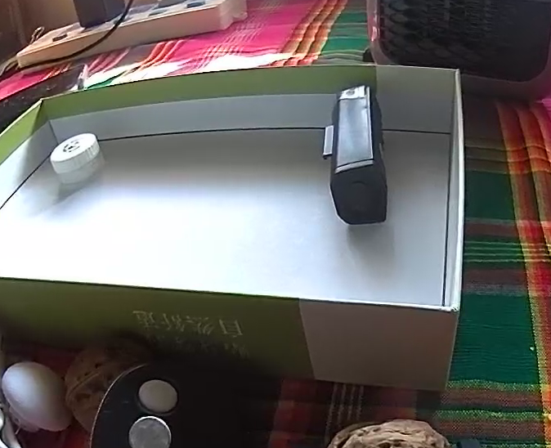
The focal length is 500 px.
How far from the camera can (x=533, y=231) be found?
174mm

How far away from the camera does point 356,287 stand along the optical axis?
16.5cm

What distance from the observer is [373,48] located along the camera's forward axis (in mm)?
281

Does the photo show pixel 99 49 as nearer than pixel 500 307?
No

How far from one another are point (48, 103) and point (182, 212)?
0.471ft

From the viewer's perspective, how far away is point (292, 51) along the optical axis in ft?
1.182

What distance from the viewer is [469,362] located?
135mm

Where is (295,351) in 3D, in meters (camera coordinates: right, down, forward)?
(0.005, 0.034, 0.131)

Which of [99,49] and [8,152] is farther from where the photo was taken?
[99,49]

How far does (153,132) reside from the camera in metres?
0.278

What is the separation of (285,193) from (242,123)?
0.217 feet

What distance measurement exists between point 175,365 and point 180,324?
12 mm

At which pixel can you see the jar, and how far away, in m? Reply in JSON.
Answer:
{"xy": [77, 157], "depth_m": 0.244}

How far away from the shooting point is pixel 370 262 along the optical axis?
6.75 inches

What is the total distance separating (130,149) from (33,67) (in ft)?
1.088

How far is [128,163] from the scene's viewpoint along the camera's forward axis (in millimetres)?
260

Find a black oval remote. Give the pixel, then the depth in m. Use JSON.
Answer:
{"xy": [150, 443], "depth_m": 0.110}

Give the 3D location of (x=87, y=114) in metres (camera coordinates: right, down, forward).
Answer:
(-0.113, -0.068, 0.282)

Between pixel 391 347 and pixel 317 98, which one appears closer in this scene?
pixel 391 347

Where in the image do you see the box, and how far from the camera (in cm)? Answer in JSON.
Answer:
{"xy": [371, 345], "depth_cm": 12.2}
